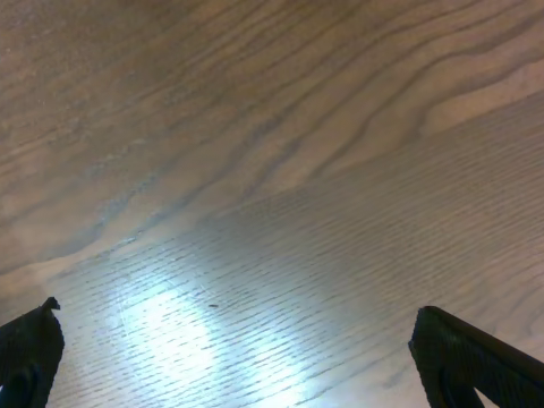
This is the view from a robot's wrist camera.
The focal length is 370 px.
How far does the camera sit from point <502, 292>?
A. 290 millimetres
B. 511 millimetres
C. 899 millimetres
A.
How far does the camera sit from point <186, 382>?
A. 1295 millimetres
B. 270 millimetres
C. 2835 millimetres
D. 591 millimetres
B.
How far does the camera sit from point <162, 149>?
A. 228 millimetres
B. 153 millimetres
A.
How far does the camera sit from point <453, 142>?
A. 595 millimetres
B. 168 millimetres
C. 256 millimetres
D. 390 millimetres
C.
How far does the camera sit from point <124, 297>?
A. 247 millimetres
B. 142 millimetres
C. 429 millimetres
A.
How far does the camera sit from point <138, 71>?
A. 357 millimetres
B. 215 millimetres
B.
